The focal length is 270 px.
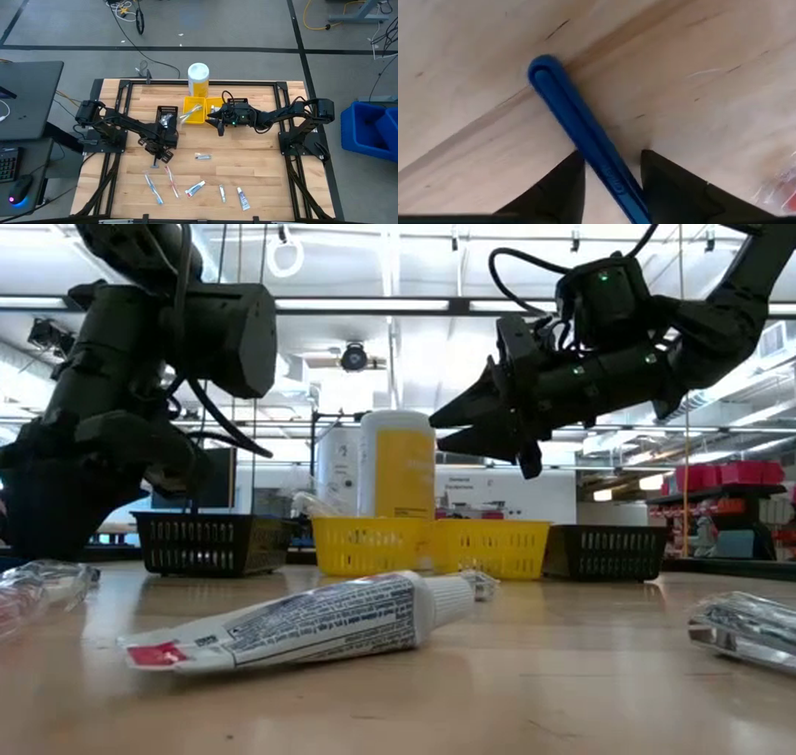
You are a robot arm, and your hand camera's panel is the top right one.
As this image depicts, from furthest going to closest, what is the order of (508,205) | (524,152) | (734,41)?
(524,152)
(734,41)
(508,205)

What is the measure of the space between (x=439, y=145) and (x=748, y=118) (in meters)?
0.116

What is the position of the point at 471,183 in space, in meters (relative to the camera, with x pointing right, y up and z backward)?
(-0.054, -0.031, -0.113)

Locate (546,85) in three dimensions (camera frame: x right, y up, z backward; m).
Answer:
(-0.016, 0.008, -0.082)

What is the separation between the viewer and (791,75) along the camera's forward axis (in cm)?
9.0

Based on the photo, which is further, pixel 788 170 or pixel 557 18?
pixel 788 170

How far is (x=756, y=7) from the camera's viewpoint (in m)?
0.078

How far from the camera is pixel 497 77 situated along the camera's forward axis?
0.087 metres

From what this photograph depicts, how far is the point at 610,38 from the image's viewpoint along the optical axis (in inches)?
3.19

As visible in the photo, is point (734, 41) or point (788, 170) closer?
point (734, 41)

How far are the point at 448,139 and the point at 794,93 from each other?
125 millimetres

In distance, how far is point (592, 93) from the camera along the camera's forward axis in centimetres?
9.1

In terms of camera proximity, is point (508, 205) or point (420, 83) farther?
point (420, 83)

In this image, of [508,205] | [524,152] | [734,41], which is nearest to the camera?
[508,205]

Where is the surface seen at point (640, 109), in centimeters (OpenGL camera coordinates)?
(1.5, 0.1, -9.5)

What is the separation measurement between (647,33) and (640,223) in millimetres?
80

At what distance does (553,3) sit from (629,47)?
0.026 meters

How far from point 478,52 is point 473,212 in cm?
8.2

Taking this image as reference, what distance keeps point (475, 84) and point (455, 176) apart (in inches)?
1.85

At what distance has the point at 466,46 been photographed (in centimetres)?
8.1

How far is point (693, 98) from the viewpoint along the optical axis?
0.308 ft

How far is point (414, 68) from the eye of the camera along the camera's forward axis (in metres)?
0.084

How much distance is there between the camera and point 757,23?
8.0 centimetres
